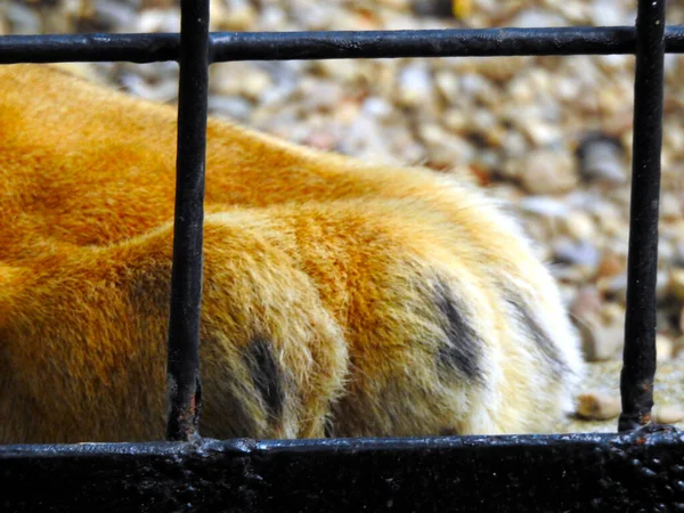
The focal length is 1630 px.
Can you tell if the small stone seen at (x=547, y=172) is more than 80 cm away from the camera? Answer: No.
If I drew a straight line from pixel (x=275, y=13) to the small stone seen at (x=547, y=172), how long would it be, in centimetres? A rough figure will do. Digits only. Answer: 13
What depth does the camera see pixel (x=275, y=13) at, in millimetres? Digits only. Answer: 666
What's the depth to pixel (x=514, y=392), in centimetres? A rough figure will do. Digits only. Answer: 36
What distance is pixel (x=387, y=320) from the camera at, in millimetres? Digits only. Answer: 341
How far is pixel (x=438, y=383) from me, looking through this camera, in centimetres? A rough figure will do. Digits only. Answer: 34
